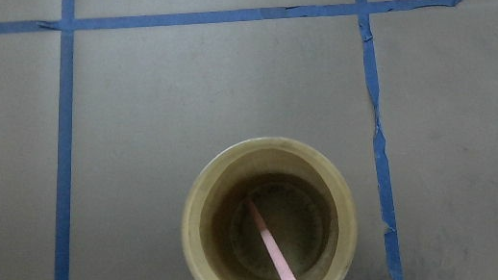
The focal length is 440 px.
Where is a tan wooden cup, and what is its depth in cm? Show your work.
Position in the image: (200, 238)
Opposite edges: (182, 230), (357, 230)
Span in pixels = 357 - 182 = 175 px
Actual span ~ 8.1 cm
Depth = focal length * actual span / span in pixels = 440 * 8.1 / 175 = 20.4 cm
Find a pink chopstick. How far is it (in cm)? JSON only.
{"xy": [281, 267], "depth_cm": 22.3}
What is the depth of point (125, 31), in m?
0.360
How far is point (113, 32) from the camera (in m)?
0.359
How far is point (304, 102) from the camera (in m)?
0.351
